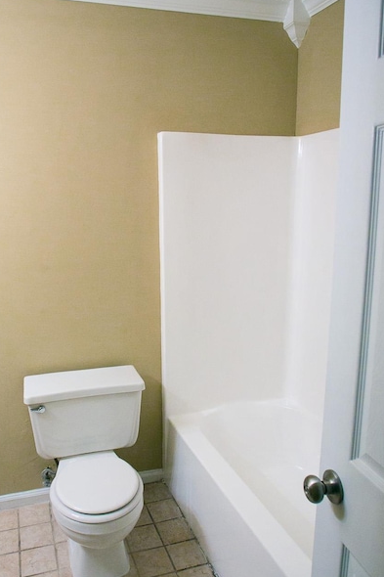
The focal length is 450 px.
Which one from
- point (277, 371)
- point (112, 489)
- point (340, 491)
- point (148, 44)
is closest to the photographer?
point (340, 491)

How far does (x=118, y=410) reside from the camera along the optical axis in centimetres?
216

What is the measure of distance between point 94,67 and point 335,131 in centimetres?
117

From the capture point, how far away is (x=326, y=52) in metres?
2.26

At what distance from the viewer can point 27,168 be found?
6.72 ft

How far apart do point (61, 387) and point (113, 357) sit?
367 millimetres

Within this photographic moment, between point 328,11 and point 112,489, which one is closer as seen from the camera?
point 112,489

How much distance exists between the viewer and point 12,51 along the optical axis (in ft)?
6.38

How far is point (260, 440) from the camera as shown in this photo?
2.53 metres

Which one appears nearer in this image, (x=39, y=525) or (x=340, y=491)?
(x=340, y=491)

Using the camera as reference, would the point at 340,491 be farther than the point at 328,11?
No

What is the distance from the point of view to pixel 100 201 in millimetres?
2192

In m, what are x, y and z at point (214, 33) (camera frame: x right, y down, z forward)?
(0.10, -1.27, 2.28)

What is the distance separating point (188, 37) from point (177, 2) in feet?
0.52

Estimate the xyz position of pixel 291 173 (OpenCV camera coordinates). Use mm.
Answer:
(521, -614, 2488)

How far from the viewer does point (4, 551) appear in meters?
2.02

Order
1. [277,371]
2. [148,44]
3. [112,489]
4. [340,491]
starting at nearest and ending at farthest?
[340,491]
[112,489]
[148,44]
[277,371]

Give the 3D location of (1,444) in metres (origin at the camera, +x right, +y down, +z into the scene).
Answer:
(-0.97, 0.79, 2.20)

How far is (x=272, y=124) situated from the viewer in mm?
2482

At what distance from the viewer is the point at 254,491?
7.38 feet

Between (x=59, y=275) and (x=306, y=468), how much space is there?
161 centimetres

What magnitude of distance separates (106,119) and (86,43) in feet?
1.13

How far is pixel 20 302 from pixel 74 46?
4.02 ft
